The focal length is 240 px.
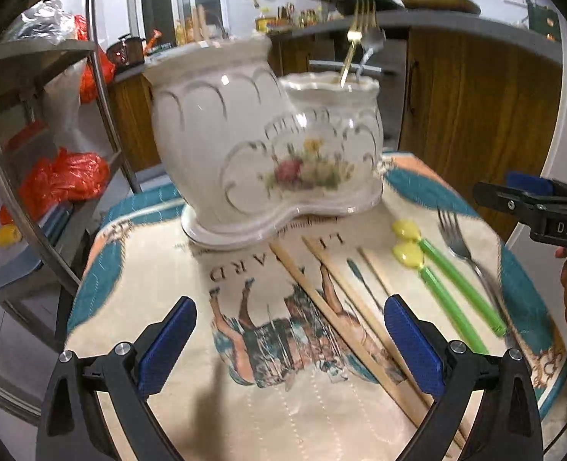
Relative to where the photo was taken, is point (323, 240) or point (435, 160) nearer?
point (323, 240)

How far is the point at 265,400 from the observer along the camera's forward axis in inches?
4.07

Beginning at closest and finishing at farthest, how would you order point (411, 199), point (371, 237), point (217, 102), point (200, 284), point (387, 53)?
point (217, 102) < point (200, 284) < point (371, 237) < point (411, 199) < point (387, 53)

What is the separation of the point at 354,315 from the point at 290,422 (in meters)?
0.078

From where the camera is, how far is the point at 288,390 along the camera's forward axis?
10.7 cm

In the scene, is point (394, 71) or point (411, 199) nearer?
point (411, 199)

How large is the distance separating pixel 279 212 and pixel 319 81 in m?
0.120

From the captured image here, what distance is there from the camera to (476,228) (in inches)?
7.09

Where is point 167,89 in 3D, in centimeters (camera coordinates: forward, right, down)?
(10.1, -6.4, -7.8)

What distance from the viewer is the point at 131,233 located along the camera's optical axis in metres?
0.211

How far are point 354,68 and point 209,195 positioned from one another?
0.715m

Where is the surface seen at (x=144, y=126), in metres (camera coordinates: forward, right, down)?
(1.192, -0.880, -0.661)

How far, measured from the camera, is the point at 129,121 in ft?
3.698

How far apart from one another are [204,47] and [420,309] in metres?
0.202

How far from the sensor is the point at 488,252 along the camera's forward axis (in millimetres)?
156

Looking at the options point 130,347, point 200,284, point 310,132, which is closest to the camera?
point 130,347

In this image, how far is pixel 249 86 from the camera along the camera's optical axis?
0.109m

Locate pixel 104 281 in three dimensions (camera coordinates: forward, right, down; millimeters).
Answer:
(170, -169, 47)

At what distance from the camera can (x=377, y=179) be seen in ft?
0.687

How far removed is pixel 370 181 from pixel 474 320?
0.469 ft

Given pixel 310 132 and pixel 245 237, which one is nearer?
pixel 310 132

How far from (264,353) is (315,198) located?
0.119 metres

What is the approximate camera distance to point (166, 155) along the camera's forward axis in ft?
0.415
